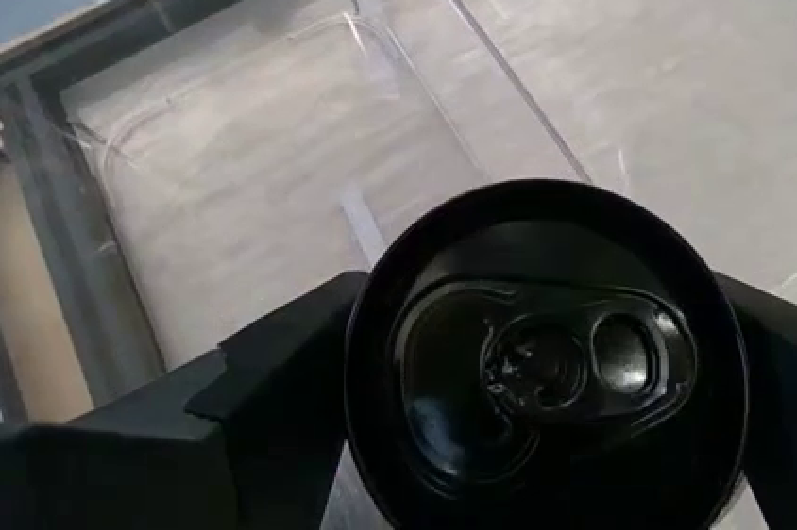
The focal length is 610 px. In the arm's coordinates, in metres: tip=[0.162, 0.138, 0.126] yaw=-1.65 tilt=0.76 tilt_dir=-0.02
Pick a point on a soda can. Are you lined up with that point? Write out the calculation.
Soda can: pixel (546, 349)
Where the gripper would land if lowered vertically: (540, 302)
Error right in the image ≈ 0.000 m
Error up in the image ≈ -0.012 m
Image right, in the arm's axes = (cos(yaw), sin(yaw)) = (cos(-1.65), sin(-1.65)) = (-0.079, -0.997)
Image up, in the arm's axes = (-sin(yaw), cos(yaw)) = (0.997, -0.079)
Move = error right × image right + error up × image up = 0.000 × (-0.079, -0.997) + (-0.012) × (0.997, -0.079) = (-0.012, 0.001) m
Goal = tip + move = (0.162, 0.138) + (-0.012, 0.001) = (0.150, 0.139) m
Length of the move = √((-0.012)² + 0.001²) = 0.012 m
Lined up (within 0.02 m)? 0.012 < 0.02, so yes
